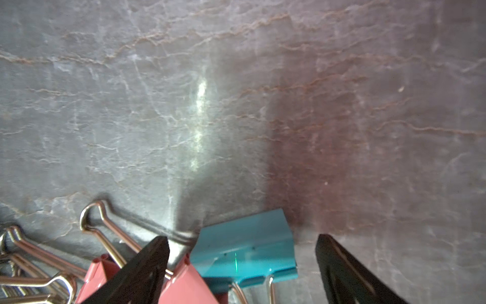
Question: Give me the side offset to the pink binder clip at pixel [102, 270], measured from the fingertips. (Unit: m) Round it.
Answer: 0.08 left

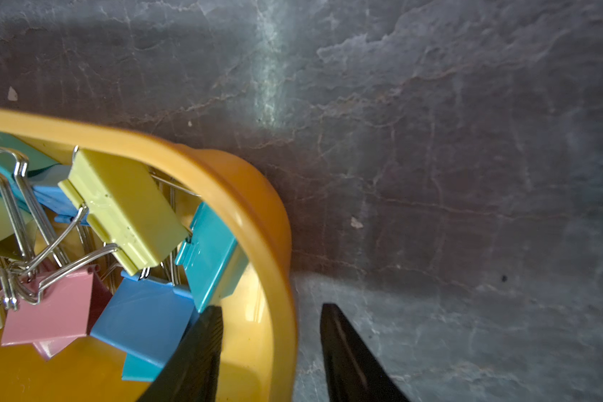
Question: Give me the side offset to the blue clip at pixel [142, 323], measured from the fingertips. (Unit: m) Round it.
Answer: 0.06 left

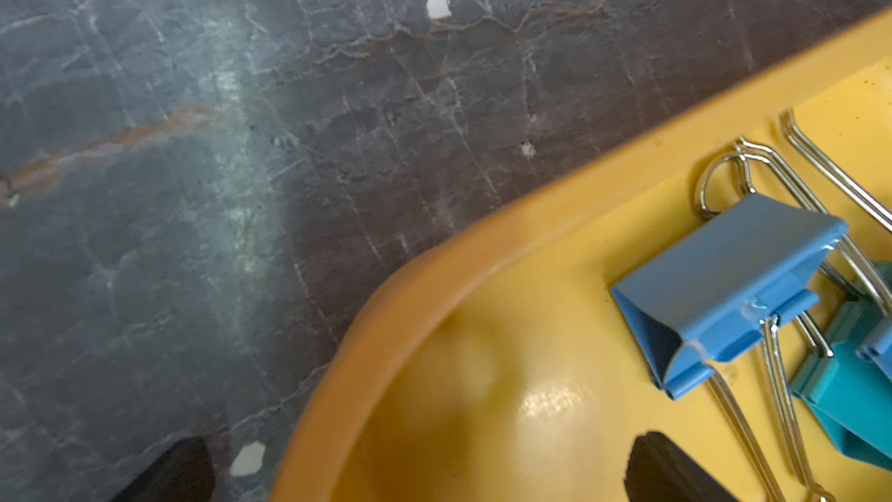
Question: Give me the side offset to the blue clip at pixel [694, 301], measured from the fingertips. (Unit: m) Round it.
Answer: 0.07 right

